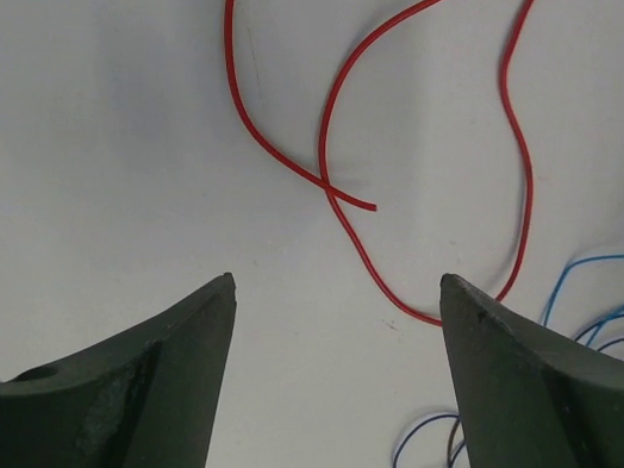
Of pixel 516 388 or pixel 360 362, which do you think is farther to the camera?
pixel 360 362

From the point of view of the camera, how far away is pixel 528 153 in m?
0.215

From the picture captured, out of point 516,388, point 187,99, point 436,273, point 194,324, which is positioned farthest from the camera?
point 436,273

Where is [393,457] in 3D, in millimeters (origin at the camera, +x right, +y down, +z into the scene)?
(48, 132, 273)

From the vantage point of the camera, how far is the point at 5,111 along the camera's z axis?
189 mm

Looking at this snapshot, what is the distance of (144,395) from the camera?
3.27 inches

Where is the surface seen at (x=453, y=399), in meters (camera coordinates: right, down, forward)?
(0.081, 0.095, 0.263)

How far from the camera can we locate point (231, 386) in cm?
24.3

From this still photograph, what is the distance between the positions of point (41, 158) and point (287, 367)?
14.8 cm

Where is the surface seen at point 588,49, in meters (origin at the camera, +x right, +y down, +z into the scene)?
(0.127, -0.085, 0.203)

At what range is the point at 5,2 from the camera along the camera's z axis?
0.176m

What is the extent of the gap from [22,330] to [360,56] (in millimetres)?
196

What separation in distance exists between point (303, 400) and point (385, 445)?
0.061 m

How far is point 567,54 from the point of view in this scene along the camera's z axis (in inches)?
7.98

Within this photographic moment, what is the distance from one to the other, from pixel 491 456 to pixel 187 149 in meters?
0.161

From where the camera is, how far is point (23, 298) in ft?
0.706

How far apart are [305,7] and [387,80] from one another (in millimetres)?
45

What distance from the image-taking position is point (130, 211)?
0.679 feet

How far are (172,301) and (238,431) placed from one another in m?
0.084

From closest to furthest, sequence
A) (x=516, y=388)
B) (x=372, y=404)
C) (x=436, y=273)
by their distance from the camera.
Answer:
(x=516, y=388), (x=436, y=273), (x=372, y=404)

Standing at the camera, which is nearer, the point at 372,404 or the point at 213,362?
the point at 213,362

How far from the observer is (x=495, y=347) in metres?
0.093

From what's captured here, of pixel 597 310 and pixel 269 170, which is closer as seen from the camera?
pixel 269 170
